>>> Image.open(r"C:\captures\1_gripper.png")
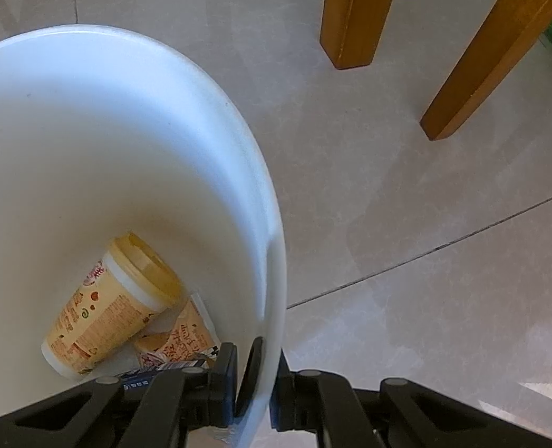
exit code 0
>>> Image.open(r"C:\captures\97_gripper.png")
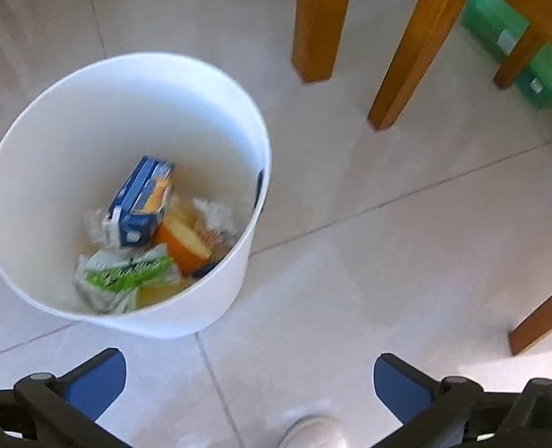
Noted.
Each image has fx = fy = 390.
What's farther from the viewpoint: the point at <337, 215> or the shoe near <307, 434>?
the point at <337, 215>

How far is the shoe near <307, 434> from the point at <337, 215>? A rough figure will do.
approximately 29 cm

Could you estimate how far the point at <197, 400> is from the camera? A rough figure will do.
approximately 42 cm

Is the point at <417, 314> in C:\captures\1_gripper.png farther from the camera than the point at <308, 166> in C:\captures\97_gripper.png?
no

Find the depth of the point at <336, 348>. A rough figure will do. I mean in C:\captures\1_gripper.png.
approximately 33 cm

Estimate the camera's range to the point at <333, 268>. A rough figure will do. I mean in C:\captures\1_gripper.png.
approximately 36 cm

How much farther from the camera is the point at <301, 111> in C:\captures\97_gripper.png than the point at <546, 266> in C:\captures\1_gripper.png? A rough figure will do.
23 cm

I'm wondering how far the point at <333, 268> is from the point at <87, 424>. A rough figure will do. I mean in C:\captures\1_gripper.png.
approximately 31 cm

